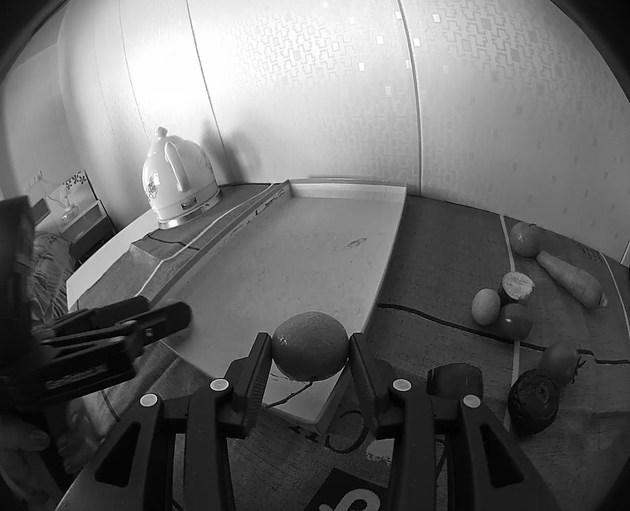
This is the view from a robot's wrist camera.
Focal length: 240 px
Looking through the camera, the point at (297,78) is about 273 millimeters away.
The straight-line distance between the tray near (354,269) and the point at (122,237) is 566 millimeters.
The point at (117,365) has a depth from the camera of 77 millimeters.
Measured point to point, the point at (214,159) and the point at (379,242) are 442 millimeters apart.
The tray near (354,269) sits 221 millimeters from the camera.
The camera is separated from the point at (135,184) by 826 millimeters.
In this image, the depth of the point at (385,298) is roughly 187 millimeters.
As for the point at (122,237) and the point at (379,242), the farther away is the point at (122,237).
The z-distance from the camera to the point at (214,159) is 481 millimeters.
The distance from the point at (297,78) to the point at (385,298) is 333 millimeters.
